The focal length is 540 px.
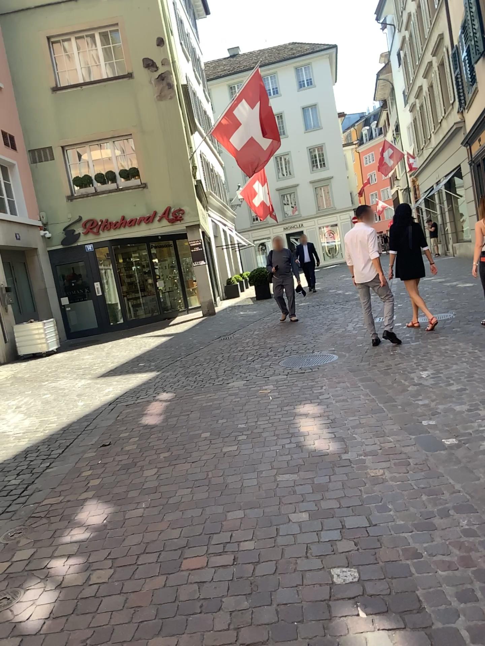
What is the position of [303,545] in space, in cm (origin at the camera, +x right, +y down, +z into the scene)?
(28, 104, 250)

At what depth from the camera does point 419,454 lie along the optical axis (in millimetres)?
3311

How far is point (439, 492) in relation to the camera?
280 centimetres

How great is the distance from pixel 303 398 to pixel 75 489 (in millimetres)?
2080

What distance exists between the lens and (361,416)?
163 inches

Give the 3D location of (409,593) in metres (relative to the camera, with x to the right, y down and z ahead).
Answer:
(0.63, 1.04, 2.06)

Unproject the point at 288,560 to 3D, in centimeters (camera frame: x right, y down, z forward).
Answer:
(20, 106, 239)

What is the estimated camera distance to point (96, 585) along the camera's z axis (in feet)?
8.05

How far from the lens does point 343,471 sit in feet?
10.6

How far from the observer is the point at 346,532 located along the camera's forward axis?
2.55m

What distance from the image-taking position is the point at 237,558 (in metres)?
2.48

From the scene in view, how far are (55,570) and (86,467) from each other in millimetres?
1466

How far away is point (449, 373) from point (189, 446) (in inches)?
95.5

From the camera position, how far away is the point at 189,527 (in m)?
2.84

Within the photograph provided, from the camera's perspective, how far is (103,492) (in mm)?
3537

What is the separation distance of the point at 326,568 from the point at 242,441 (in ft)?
5.82
